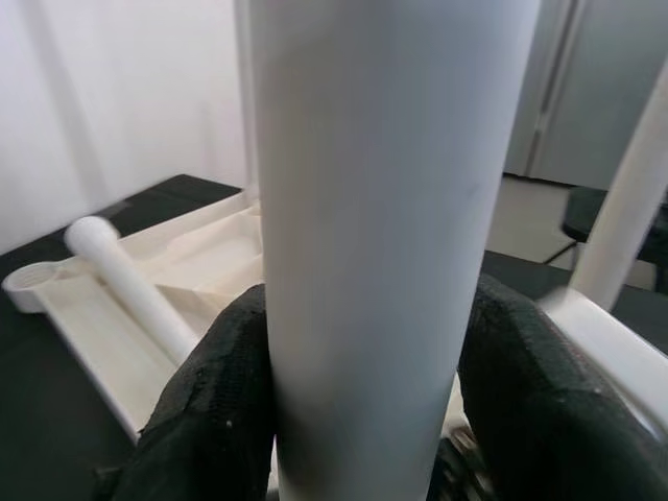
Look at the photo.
distance camera the spot at pixel <96, 367>
Report lengths in cm. Leave out the unit. 37.6
What distance is the spot at pixel <108, 147> from the camera at (cm)? Leave out the unit. 70.3
What's the depth of the spot at pixel <262, 483> in this frame (cm)? Leave out the unit. 6.6
Distance of the spot at pixel <108, 147> relative to the spot at pixel <262, 483> (cm)? Leave out the unit. 76.1
distance camera the spot at pixel <387, 374>
Report lengths in cm. Leave out the unit. 6.2
Is it the spot at pixel <23, 280> or the spot at pixel <277, 374> that's closer to the camera? spot at pixel <277, 374>
